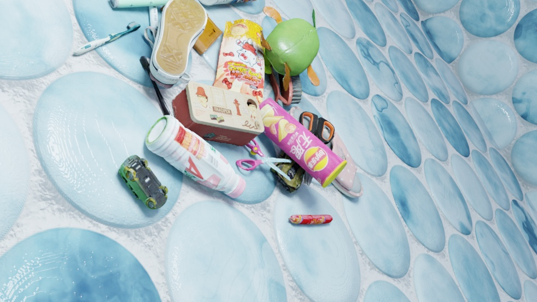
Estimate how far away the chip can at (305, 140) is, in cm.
104.2
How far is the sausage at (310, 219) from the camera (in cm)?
104.8
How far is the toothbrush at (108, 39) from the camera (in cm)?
89.8
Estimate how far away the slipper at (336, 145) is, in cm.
121.0
